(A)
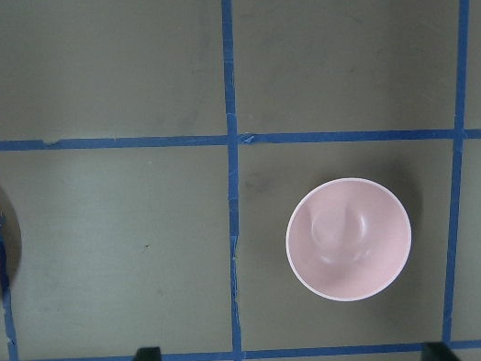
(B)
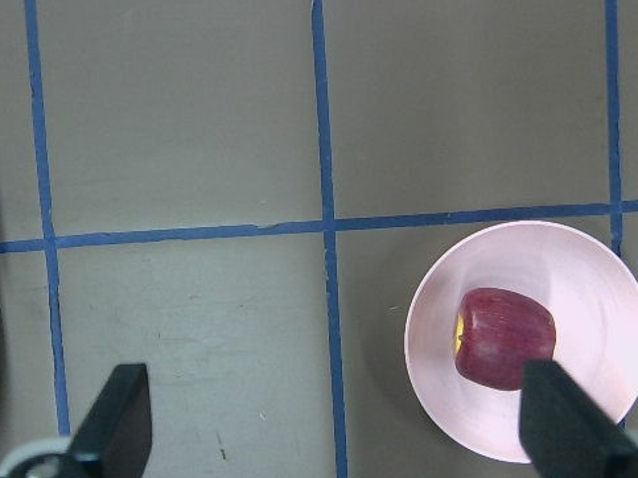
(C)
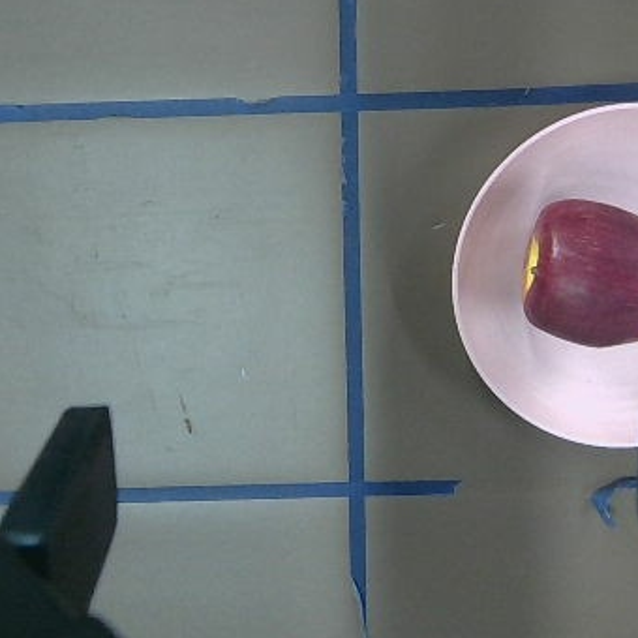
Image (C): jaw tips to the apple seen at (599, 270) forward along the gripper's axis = 11.0 inches
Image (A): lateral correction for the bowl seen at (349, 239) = right
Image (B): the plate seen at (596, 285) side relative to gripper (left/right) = right
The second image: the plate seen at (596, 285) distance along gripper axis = 13.7 inches
